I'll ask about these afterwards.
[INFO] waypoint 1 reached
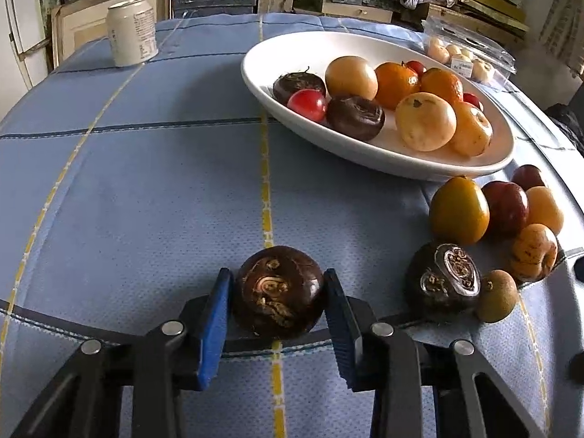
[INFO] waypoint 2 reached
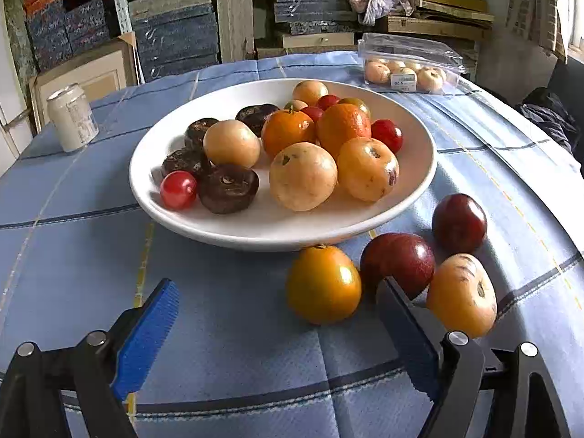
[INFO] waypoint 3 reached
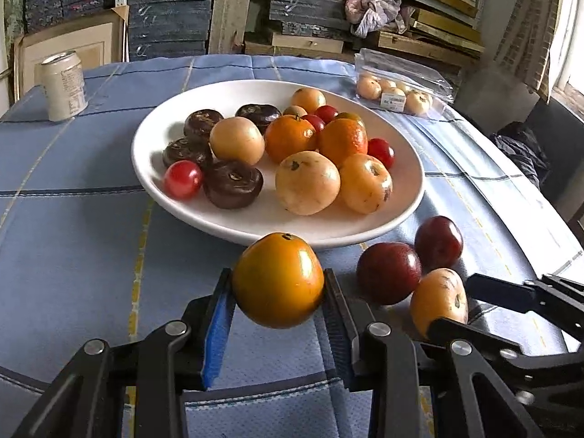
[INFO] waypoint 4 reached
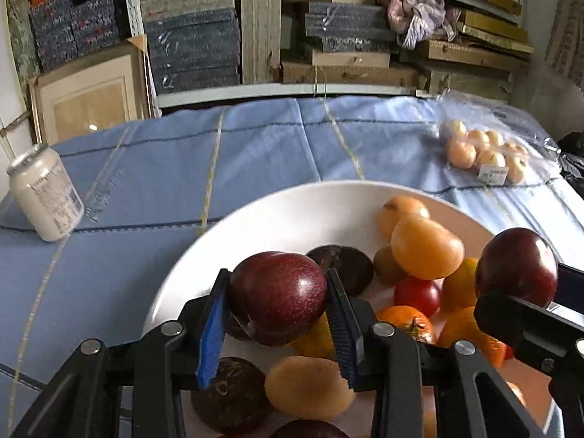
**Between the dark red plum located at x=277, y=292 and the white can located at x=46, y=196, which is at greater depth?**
white can

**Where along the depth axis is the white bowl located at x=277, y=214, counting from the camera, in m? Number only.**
0.205

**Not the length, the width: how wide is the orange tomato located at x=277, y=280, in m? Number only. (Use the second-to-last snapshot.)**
0.036

